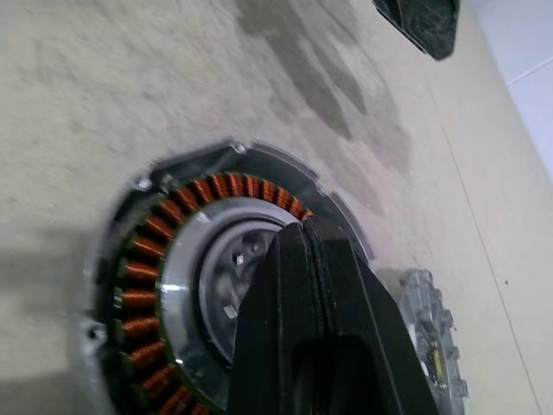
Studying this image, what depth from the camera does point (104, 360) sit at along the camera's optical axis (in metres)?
0.074

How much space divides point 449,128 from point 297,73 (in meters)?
0.196

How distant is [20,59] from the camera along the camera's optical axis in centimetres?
9.9

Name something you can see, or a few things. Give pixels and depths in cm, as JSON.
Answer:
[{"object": "motor housing", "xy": [164, 259], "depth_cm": 8.6}]

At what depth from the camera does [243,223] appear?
0.102 m

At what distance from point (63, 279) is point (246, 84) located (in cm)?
11.1

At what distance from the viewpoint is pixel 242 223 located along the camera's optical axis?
0.334ft

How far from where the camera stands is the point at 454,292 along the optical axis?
0.212m

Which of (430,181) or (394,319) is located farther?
(430,181)

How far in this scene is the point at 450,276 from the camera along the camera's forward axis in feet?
0.706

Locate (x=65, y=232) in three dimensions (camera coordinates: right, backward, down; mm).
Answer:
(-56, -92, 7)

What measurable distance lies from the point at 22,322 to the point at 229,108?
10.3cm

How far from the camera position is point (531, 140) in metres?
0.540

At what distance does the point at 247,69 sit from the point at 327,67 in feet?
0.226

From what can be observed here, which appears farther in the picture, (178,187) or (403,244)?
(403,244)

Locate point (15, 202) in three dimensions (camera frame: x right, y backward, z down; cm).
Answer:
(-6.6, -8.7, -0.1)

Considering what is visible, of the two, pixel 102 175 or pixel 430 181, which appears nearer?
pixel 102 175

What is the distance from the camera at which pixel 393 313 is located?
6.5 centimetres
